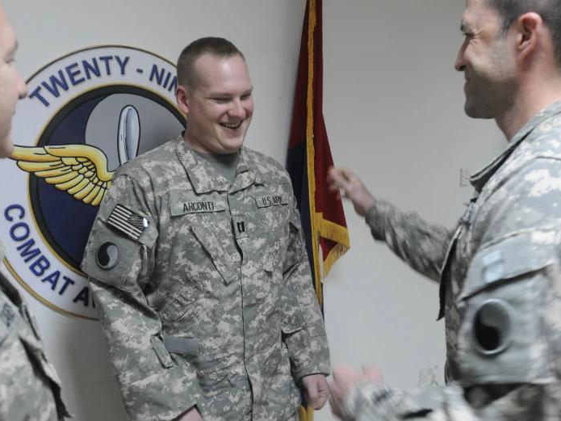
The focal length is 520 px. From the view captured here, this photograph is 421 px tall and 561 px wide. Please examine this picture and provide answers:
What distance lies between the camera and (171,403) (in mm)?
1298

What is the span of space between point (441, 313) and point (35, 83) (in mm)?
1236

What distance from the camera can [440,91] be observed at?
2.52 m

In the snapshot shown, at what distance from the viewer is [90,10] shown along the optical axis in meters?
1.54

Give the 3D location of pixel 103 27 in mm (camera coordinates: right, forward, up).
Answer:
(-536, 1569, 556)

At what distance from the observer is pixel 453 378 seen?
3.34 ft

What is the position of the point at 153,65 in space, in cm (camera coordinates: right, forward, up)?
(-41, 168, 47)

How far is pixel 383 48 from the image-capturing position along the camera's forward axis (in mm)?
2308

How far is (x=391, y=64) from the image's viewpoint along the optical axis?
234 centimetres

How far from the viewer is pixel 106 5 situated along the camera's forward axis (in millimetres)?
1571

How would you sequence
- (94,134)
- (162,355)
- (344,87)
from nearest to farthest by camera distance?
1. (162,355)
2. (94,134)
3. (344,87)

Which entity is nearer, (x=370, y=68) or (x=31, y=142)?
(x=31, y=142)

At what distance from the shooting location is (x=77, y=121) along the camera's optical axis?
1.54 m

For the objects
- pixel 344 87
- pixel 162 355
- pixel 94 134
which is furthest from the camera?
pixel 344 87

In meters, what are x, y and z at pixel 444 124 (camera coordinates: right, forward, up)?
(0.81, 2.57, 0.42)

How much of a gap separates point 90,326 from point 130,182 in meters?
0.53

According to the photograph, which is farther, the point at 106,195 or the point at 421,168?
the point at 421,168

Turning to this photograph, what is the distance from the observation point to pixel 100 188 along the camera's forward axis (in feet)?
5.27

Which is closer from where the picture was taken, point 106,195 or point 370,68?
point 106,195

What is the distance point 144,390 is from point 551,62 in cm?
114

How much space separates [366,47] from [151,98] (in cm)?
104

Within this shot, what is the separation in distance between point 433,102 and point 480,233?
1.82m

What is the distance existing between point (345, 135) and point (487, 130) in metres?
0.98
